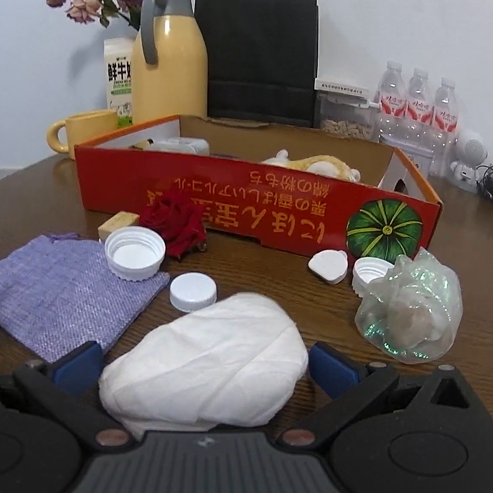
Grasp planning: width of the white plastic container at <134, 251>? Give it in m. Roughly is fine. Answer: 0.04 metres
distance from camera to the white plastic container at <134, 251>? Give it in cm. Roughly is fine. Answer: 21 centimetres
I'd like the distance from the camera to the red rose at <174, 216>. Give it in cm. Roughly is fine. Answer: 23 centimetres
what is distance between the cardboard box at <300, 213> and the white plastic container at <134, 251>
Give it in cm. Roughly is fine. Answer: 12 centimetres
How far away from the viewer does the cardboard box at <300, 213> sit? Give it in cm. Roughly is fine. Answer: 23 centimetres
